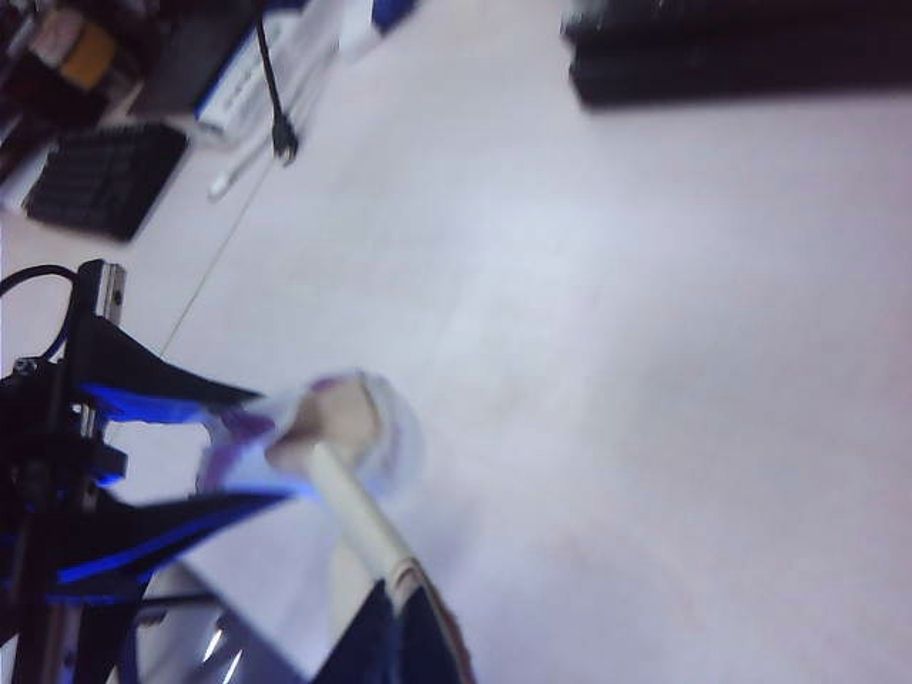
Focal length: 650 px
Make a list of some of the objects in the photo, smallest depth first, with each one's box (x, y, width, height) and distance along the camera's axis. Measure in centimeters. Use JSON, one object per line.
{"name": "white cable", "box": [208, 46, 130, 156], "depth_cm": 60.4}
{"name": "black keyboard", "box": [24, 124, 163, 117], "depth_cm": 74.7}

